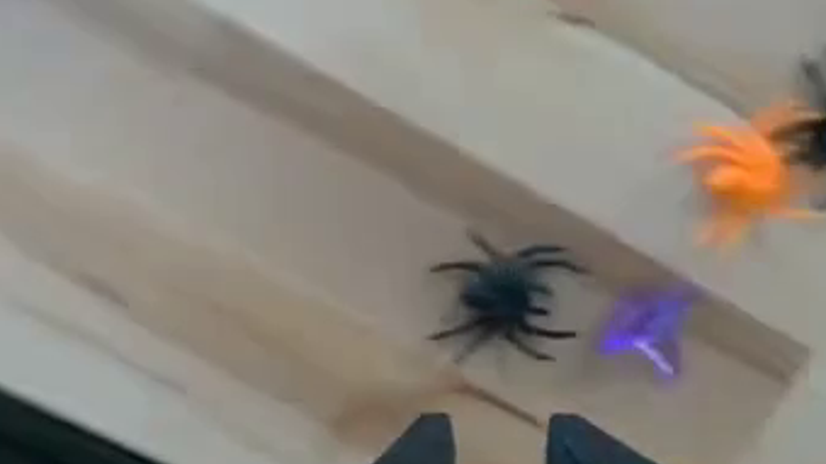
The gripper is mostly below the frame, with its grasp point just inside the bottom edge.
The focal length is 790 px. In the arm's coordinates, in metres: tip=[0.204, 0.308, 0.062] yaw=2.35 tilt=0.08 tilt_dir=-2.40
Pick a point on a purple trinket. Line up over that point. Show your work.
Purple trinket: pixel (645, 329)
Spot straight below the gripper: (479, 303)
Offset right in the image ≈ 0.040 m
Offset up in the image ≈ -0.007 m
Image right, in the arm's axes = (cos(yaw), sin(yaw)) = (cos(2.35), sin(2.35)) = (-0.703, 0.711)
Image up, in the arm's axes = (-sin(yaw), cos(yaw)) = (-0.711, -0.703)
Move = offset right · image right + offset up · image up = 0.040 · (-0.703, 0.711) + (-0.007) · (-0.711, -0.703) = (-0.023, 0.033) m
Goal = tip + move = (0.204, 0.308) + (-0.023, 0.033) = (0.181, 0.341) m
Length of the move = √((-0.023)² + 0.033²) = 0.040 m
Lined up already (within 0.02 m)? 0.040 ≥ 0.02, so no
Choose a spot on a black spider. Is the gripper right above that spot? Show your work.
Black spider: pixel (499, 297)
Spot straight below the gripper: (479, 303)
Offset right in the image ≈ 0.006 m
Offset up in the image ≈ 0.001 m
Image right, in the arm's axes = (cos(yaw), sin(yaw)) = (cos(2.35), sin(2.35)) = (-0.703, 0.711)
Image up, in the arm's axes = (-sin(yaw), cos(yaw)) = (-0.711, -0.703)
Move = offset right · image right + offset up · image up = 0.006 · (-0.703, 0.711) + 0.001 · (-0.711, -0.703) = (-0.005, 0.004) m
Goal = tip + move = (0.204, 0.308) + (-0.005, 0.004) = (0.199, 0.312) m
Length of the move = √((-0.005)² + 0.004²) = 0.006 m
Lined up (within 0.02 m)? 0.006 < 0.02, so yes
